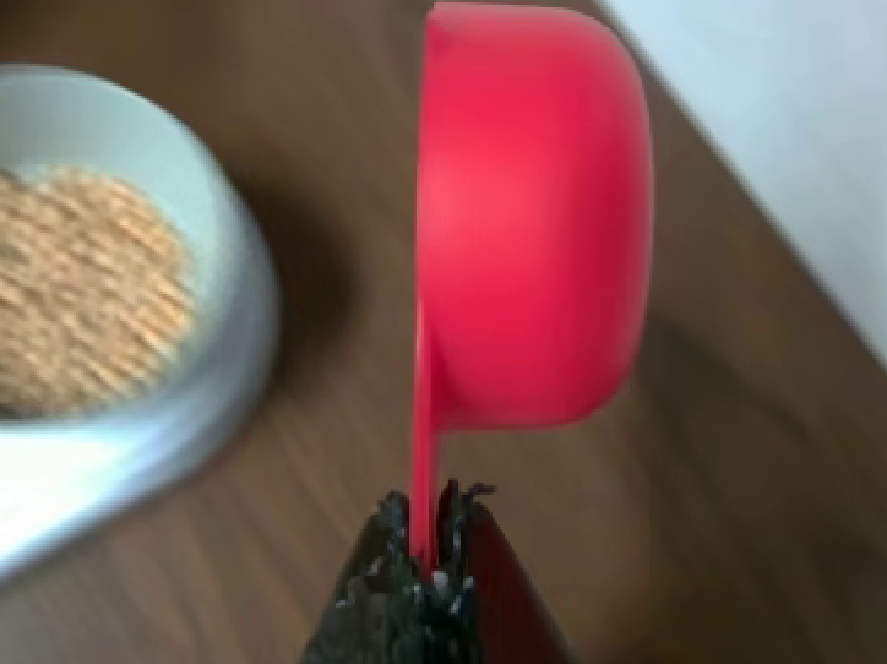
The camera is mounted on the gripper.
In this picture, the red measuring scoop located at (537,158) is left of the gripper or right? right
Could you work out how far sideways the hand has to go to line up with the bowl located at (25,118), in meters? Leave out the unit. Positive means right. -0.133
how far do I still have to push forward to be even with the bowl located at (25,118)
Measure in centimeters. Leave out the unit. 20.0
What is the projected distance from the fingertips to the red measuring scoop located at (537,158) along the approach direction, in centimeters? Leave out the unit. 1.9
